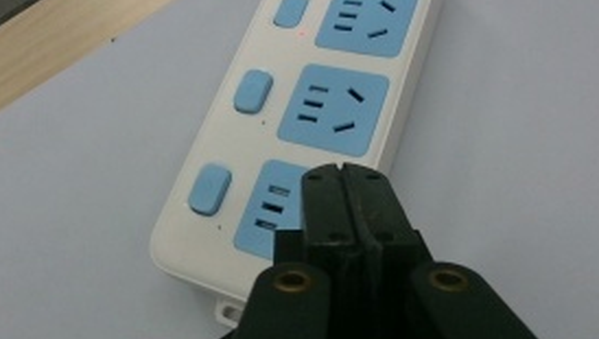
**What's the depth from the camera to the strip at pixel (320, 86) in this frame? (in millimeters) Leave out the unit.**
179

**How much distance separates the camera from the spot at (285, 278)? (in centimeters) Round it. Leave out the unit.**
7

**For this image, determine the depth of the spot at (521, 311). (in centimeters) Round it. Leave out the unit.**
16

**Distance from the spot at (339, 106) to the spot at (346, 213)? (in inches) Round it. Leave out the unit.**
3

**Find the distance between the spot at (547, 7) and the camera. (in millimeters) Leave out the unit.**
208

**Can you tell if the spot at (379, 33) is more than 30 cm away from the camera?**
no

